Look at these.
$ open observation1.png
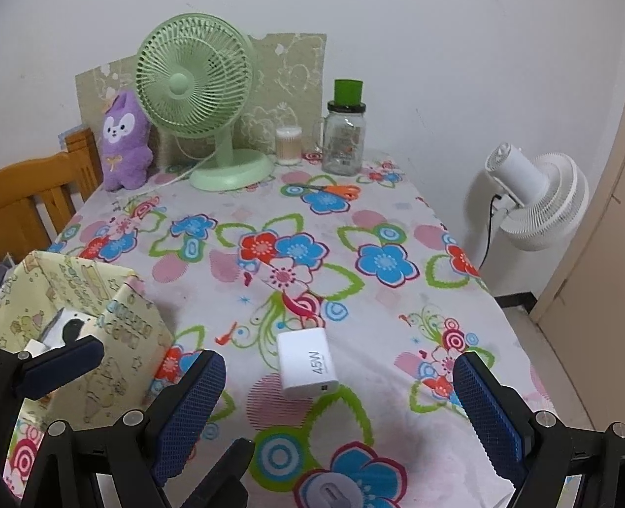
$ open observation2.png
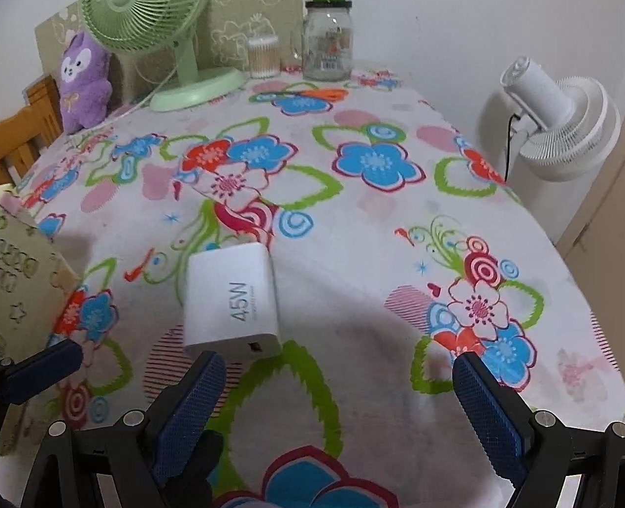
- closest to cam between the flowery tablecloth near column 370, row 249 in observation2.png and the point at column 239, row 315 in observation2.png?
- the point at column 239, row 315 in observation2.png
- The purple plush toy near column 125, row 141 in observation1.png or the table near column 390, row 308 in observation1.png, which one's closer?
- the table
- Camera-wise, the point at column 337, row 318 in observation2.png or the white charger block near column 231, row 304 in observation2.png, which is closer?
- the white charger block near column 231, row 304 in observation2.png
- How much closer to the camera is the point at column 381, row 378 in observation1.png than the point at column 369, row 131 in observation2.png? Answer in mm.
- 48 millimetres
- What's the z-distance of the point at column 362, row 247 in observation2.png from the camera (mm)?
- 190 millimetres
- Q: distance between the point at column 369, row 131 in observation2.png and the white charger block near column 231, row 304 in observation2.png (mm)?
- 244 millimetres
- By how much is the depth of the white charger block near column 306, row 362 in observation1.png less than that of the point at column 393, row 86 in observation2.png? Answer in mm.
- 177 millimetres
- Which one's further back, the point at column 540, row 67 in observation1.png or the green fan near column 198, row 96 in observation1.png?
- the point at column 540, row 67 in observation1.png
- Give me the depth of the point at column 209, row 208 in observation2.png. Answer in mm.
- 203 millimetres
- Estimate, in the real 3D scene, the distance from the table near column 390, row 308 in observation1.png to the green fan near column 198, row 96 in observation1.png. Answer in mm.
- 395 millimetres
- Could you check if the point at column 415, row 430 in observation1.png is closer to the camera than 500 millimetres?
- yep
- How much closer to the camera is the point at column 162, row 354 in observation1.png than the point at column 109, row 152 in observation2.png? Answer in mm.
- 62 millimetres
